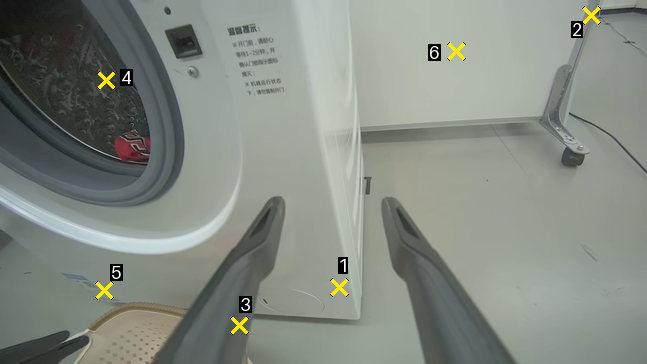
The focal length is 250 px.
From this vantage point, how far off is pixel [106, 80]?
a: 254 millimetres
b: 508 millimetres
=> b
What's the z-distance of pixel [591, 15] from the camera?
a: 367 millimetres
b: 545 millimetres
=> b
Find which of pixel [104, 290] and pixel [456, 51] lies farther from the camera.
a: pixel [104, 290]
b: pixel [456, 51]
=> b
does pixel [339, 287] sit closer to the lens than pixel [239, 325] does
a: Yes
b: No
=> b
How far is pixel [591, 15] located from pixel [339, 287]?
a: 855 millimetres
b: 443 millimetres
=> a
